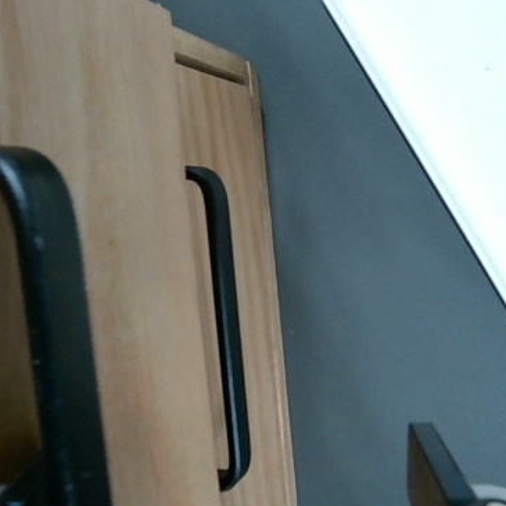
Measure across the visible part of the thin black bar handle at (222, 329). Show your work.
Real size ~ 16.0 cm
Endpoints: (205, 167), (239, 480)
Size in the image = sqrt((239 - 205)**2 + (480 - 167)**2) = 315 px
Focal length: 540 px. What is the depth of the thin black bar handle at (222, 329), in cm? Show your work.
Depth = focal length * real size / size in the image = 540 * 16.0 / 315 = 27.4 cm
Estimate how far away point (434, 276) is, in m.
0.35
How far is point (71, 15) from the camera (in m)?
0.19
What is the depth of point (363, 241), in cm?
36.8
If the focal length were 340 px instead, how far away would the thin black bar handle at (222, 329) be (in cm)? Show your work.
Depth = focal length * real size / size in the image = 340 * 16.0 / 315 = 17.3 cm
